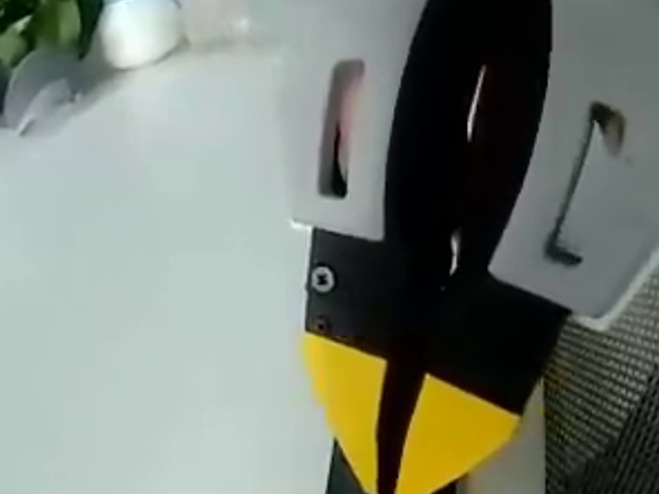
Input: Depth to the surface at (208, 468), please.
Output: 14.9 cm.
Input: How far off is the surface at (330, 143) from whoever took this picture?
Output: 10.0 cm.
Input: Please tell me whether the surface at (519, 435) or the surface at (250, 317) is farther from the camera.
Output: The surface at (250, 317).
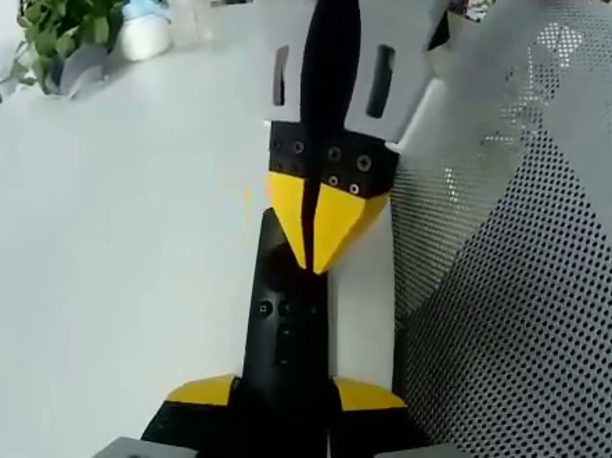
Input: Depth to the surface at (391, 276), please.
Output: 16.6 cm.
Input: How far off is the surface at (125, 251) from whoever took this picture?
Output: 17.1 cm.
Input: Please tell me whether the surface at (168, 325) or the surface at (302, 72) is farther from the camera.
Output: The surface at (168, 325).
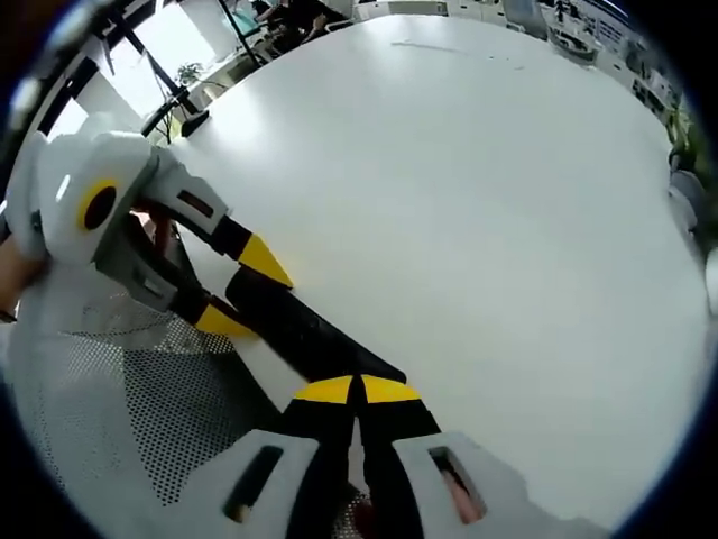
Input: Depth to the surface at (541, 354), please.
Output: 11.2 cm.
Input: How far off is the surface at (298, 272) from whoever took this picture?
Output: 17.8 cm.
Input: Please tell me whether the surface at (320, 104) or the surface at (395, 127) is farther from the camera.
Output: The surface at (320, 104).
